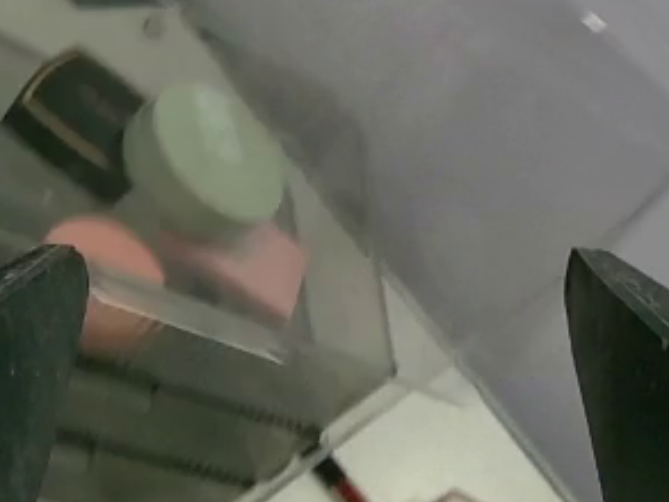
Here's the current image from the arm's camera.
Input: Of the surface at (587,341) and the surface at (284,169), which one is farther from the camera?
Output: The surface at (284,169)
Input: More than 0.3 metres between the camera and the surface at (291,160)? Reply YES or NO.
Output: YES
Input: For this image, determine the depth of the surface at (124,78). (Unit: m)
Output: 0.435 metres
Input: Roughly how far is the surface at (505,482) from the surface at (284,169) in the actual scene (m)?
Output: 0.341 metres
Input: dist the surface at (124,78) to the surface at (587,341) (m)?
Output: 0.345 metres
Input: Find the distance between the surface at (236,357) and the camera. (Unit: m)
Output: 0.367 metres
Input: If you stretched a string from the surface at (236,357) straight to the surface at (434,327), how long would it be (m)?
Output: 0.085 metres
